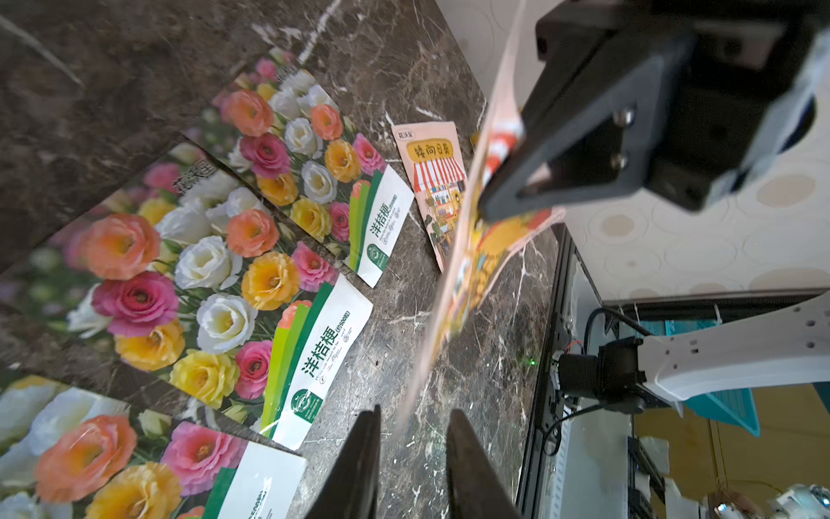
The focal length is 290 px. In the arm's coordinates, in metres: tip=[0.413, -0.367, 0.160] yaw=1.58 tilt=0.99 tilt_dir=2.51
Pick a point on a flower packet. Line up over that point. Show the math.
Flower packet: at (275, 128)
Where the gripper would land: (272, 382)
Offset right in the picture ≈ -0.018 m
Offset up in the picture ≈ 0.172 m
Picture right, in the arm's axes = (cos(yaw), sin(yaw)) = (cos(1.58), sin(1.58)) = (-0.009, 1.000)
Picture up, in the arm's axes = (-sin(yaw), cos(yaw)) = (-1.000, -0.009)
Move = offset right * picture right + offset up * picture up = -0.018 * (-0.009, 1.000) + 0.172 * (-1.000, -0.009) = (-0.172, -0.020) m
Goal = tip + move = (0.413, -0.367) + (-0.172, -0.020) = (0.241, -0.387) m
Distance to move = sqrt((-0.172)^2 + (-0.020)^2) = 0.173 m
Lined up before moving (within 0.02 m)? 0.173 >= 0.02, so no
